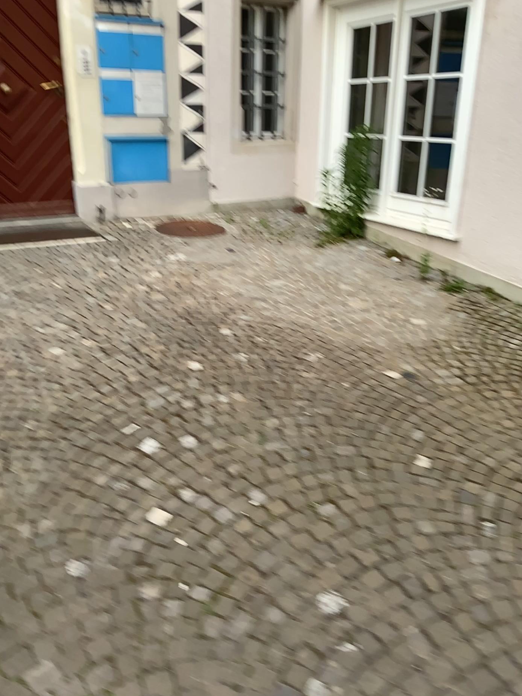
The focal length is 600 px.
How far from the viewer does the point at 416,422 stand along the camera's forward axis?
287 cm

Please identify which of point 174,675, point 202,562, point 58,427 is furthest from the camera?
point 58,427

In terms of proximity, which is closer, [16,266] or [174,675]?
[174,675]

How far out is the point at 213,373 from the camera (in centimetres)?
318

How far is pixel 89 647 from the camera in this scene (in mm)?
1713

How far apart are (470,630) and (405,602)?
0.20 metres

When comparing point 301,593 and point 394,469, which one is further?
point 394,469

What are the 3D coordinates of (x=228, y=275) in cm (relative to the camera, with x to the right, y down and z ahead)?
(-25, -55, 458)

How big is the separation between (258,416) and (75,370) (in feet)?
3.34

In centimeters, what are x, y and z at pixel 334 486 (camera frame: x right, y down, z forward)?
(29, 55, 240)

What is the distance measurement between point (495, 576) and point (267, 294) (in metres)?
2.63

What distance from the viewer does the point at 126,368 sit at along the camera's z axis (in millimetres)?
3179

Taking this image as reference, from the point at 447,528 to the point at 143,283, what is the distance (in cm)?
283

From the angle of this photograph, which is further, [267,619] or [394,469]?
[394,469]

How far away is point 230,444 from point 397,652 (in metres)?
1.13

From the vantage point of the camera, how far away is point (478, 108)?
430cm

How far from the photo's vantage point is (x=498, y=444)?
8.96 feet

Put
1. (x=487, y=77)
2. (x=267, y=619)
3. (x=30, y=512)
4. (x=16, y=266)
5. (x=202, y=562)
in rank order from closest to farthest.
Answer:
(x=267, y=619) → (x=202, y=562) → (x=30, y=512) → (x=487, y=77) → (x=16, y=266)

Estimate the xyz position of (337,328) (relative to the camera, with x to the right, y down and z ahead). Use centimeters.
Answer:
(48, -12, 379)

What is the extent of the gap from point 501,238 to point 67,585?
3.71 metres

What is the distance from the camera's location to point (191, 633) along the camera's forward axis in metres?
1.77

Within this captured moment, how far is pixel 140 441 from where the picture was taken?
2615 mm

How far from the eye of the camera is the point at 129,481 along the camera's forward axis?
238 centimetres
